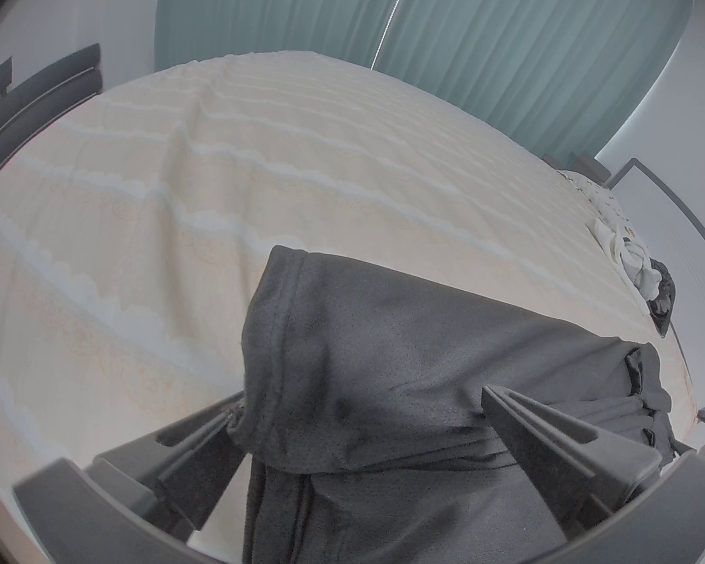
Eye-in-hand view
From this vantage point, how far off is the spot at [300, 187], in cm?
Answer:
Somewhere near 15.8 cm.
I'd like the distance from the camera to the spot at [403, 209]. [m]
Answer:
About 0.178 m.
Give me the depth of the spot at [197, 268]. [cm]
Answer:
Approximately 10.2 cm.
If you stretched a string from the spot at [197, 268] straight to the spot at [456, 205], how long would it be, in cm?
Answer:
Roughly 22.7 cm in a straight line.
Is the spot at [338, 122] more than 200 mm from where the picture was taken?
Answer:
Yes
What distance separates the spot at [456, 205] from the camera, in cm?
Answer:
I'd estimate 21.2 cm.
